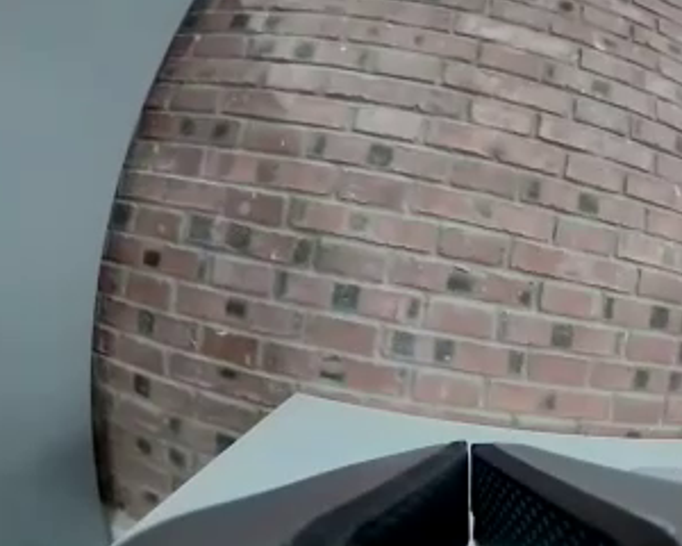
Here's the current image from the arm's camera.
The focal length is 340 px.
measured depth of pixel (167, 476) = 24 inches
depth of pixel (389, 221) = 21 inches
viewer distance to pixel (551, 349) = 18 inches
depth of pixel (460, 121) = 20 inches
pixel (537, 46) range from camera = 19 inches
pixel (614, 71) distance to camera = 17 inches
